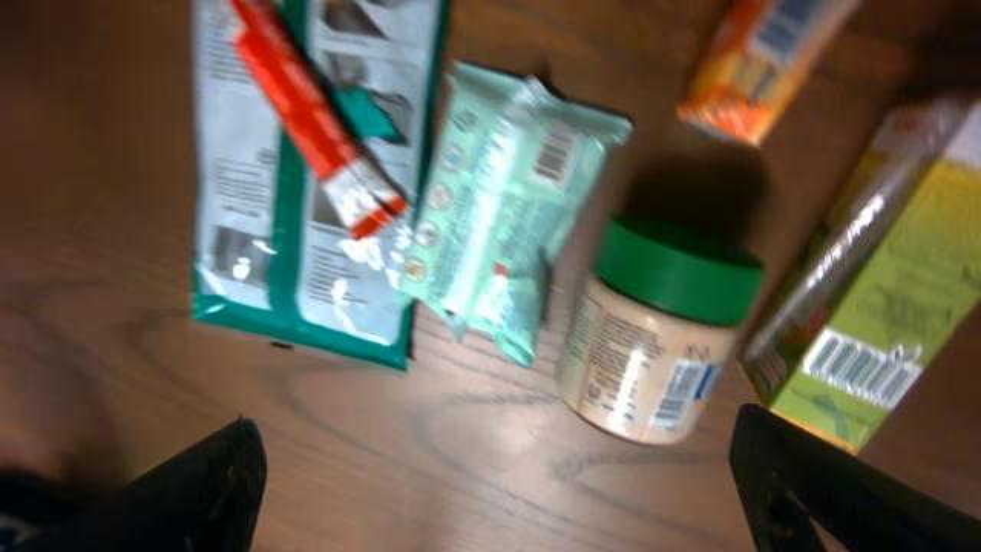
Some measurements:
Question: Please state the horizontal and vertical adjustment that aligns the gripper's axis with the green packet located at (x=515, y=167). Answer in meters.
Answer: Go 0.013 m to the right and 0.022 m up.

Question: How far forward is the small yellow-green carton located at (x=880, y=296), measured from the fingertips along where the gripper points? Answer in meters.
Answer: Estimated 0.086 m.

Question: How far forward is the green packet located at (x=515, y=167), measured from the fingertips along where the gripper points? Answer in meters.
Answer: Estimated 0.150 m.

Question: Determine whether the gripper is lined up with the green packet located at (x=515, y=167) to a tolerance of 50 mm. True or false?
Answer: True.

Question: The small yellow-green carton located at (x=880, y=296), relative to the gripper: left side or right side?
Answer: Confirmed: right.

